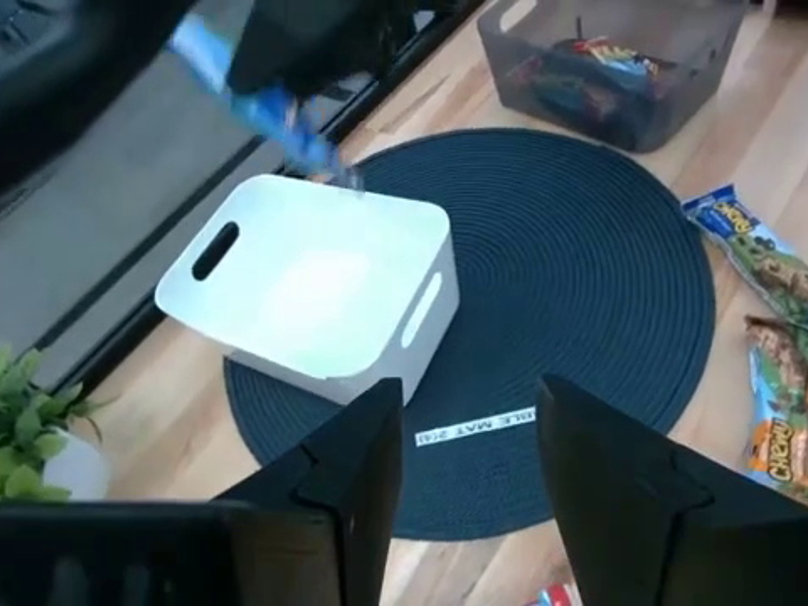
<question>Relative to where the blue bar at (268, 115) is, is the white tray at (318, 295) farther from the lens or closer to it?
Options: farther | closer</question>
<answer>farther</answer>
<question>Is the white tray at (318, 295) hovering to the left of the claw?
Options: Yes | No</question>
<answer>Yes</answer>
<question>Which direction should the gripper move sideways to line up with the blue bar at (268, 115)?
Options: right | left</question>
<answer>left</answer>
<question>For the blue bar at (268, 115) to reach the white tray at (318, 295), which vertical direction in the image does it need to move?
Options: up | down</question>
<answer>down</answer>
